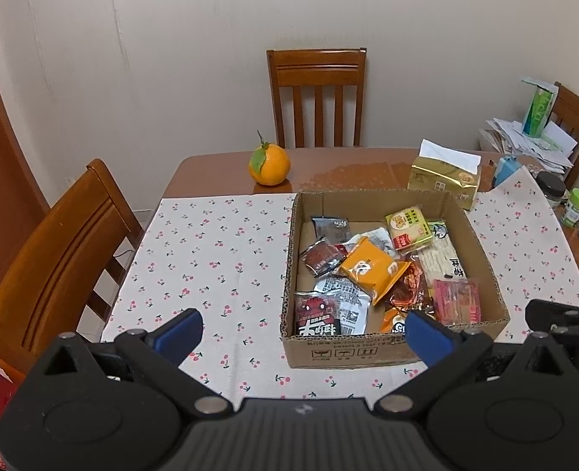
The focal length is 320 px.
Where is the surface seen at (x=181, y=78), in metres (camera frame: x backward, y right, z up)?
(-1.175, -0.467, 0.669)

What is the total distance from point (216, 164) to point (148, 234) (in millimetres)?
239

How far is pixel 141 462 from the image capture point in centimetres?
4.0

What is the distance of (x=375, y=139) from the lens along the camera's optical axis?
1.354m

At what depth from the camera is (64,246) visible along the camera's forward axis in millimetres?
423

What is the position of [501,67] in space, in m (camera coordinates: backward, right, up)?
(-1.021, 0.937, 0.758)

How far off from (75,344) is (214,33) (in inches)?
51.05

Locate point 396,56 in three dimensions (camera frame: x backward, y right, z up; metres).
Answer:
(-1.078, 0.427, 0.729)

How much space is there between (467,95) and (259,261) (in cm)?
126.9

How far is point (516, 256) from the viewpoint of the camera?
430 millimetres

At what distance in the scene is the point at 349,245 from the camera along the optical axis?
0.423 m

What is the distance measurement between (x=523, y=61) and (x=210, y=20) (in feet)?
4.513

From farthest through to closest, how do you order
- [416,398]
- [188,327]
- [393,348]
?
1. [393,348]
2. [188,327]
3. [416,398]

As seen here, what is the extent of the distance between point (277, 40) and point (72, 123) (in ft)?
3.702

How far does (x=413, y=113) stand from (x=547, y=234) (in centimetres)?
97.6

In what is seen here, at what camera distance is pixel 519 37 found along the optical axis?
89.8cm

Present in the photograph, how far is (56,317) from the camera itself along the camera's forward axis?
372 millimetres

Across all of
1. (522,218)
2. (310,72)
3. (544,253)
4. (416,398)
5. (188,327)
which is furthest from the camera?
(310,72)

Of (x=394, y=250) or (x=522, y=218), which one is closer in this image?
(x=394, y=250)

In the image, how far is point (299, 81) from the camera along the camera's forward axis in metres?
1.119

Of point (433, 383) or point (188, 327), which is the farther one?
point (188, 327)

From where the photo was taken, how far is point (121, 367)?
0.083 meters

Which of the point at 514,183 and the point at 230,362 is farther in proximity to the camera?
the point at 514,183
